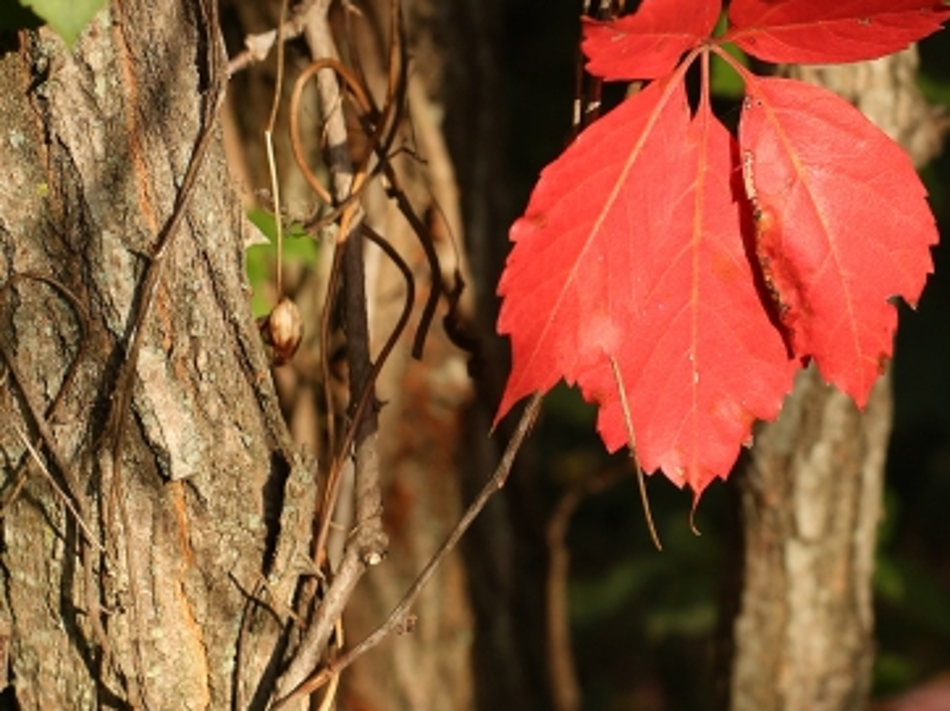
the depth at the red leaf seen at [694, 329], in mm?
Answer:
506 millimetres
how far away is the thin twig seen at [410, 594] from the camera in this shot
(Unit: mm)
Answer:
533 millimetres
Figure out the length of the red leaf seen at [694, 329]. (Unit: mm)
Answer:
91 millimetres
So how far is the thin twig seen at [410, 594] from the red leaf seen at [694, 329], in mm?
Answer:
102 millimetres
